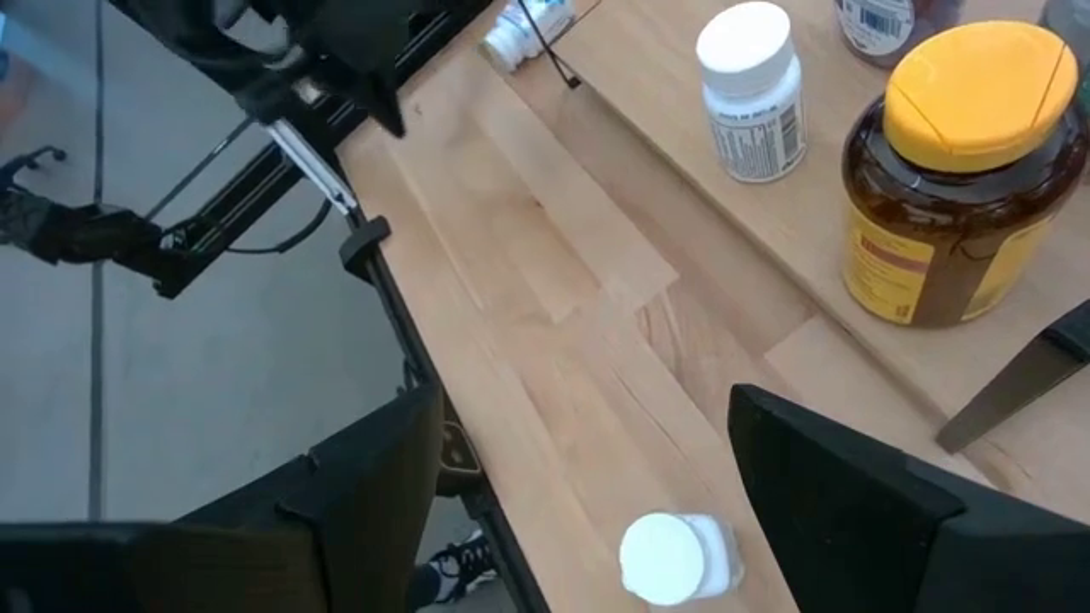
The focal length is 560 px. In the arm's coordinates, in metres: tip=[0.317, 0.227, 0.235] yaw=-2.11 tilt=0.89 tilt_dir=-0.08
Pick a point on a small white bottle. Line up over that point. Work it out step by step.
Small white bottle: pixel (751, 68)
Going straight down, the gripper lands at: (772, 503)
Gap right in the image ≈ 0.035 m, ignoring height (the point only appears left of the landing spot because of the viewpoint)
Gap up in the image ≈ 0.190 m
Image right, in the arm's axes = (cos(yaw), sin(yaw)) = (cos(-2.11), sin(-2.11)) = (-0.513, -0.858)
Image up, in the arm's axes = (-sin(yaw), cos(yaw)) = (0.858, -0.513)
Move = gap right * image right + gap up * image up = 0.035 * (-0.513, -0.858) + 0.190 * (0.858, -0.513) = (0.145, -0.128) m
Target = tip + move = (0.317, 0.227) + (0.145, -0.128) = (0.462, 0.099) m
Distance to move = sqrt(0.145^2 + (-0.128)^2) = 0.193 m
Lined up before moving (within 0.02 m)? 0.193 >= 0.02, so no
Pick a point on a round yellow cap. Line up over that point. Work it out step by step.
Round yellow cap: pixel (981, 84)
Going straight down, the gripper lands at: (772, 503)
Gap right in the image ≈ 0.098 m
Gap up in the image ≈ 0.104 m
Image right, in the arm's axes = (cos(yaw), sin(yaw)) = (cos(-2.11), sin(-2.11)) = (-0.513, -0.858)
Image up, in the arm's axes = (-sin(yaw), cos(yaw)) = (0.858, -0.513)
Move = gap right * image right + gap up * image up = 0.098 * (-0.513, -0.858) + 0.104 * (0.858, -0.513) = (0.039, -0.137) m
Target = tip + move = (0.317, 0.227) + (0.039, -0.137) = (0.356, 0.090) m
Distance to move = sqrt(0.039^2 + (-0.137)^2) = 0.142 m
Lined up before moving (within 0.02 m)? 0.142 >= 0.02, so no
